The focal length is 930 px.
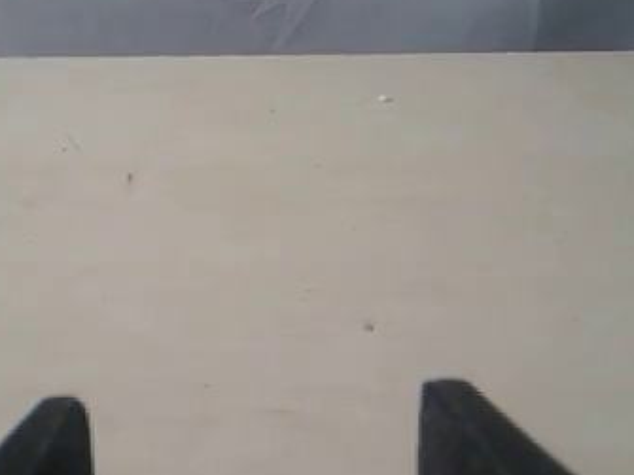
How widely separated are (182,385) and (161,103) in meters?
0.27

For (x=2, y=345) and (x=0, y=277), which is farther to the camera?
(x=0, y=277)

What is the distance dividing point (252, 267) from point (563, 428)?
160 millimetres

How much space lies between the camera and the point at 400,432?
1.203 feet

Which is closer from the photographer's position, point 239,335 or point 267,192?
point 239,335

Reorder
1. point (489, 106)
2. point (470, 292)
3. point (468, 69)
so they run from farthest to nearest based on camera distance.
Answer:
point (468, 69), point (489, 106), point (470, 292)

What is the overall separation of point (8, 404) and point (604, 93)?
1.390 feet

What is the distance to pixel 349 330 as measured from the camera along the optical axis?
0.42 metres

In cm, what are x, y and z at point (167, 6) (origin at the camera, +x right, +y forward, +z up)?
(-12.4, 76.3, 19.2)

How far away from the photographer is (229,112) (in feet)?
1.93

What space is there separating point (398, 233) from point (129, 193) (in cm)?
14.9

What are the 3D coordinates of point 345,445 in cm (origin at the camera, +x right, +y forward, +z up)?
(1.0, 35.9, -7.9)

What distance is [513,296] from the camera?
1.437ft

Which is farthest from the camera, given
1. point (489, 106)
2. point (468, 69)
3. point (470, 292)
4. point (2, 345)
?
point (468, 69)

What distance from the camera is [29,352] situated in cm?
39.8

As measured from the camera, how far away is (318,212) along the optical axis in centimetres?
49.4

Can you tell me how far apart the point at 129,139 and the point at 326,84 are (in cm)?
14.4

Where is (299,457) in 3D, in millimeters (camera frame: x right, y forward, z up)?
(-7, 354, -82)

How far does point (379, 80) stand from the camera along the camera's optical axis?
63.1 centimetres

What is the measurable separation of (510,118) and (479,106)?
2.2 cm

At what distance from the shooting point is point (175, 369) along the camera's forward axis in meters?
0.39

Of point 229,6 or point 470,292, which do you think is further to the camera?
point 229,6

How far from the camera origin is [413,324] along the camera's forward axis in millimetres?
420
